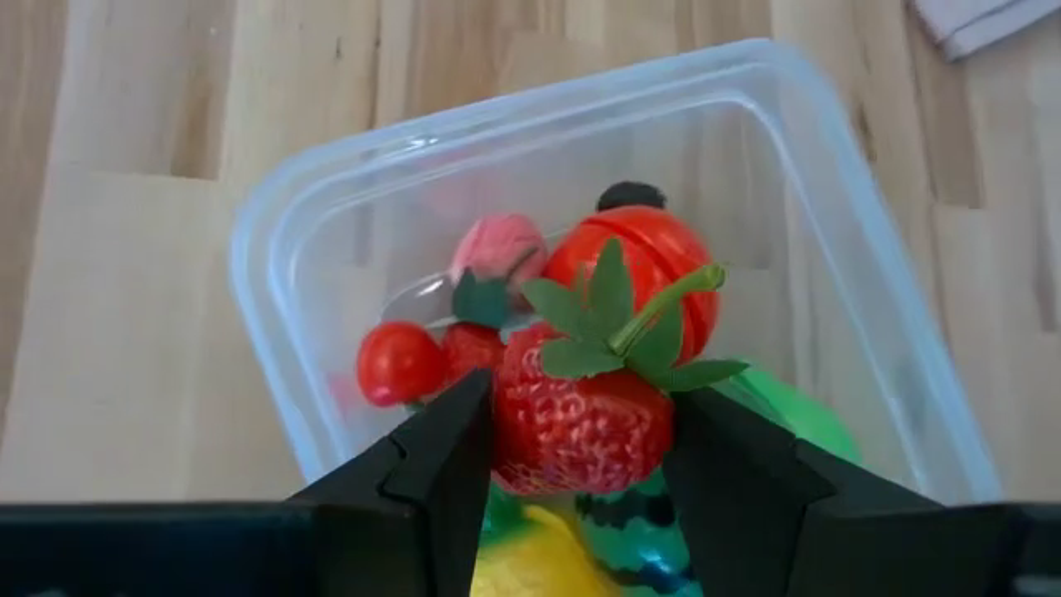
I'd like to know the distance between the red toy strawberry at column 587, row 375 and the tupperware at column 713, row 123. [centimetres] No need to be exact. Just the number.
18
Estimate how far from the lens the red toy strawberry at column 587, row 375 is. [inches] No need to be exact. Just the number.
4
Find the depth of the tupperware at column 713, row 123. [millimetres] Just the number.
232
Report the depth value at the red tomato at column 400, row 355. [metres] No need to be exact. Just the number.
0.15
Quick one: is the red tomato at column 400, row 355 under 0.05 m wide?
yep
